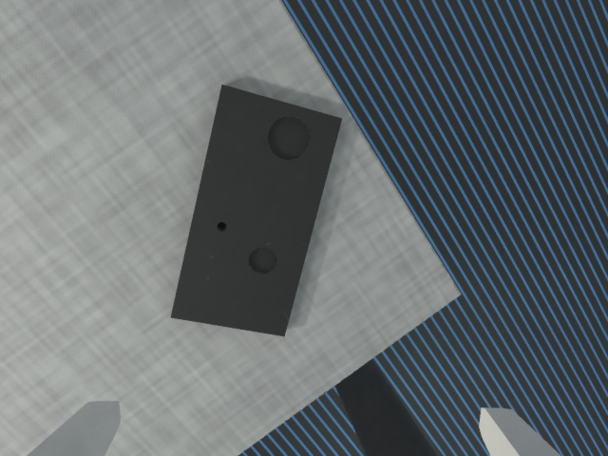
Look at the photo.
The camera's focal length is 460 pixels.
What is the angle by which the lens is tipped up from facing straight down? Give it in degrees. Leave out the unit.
16

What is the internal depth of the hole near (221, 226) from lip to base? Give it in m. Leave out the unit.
0.009

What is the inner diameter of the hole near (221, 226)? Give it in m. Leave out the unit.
0.007

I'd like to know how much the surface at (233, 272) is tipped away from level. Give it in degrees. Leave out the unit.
0

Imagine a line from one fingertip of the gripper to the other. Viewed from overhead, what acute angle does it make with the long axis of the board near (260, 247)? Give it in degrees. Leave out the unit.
76

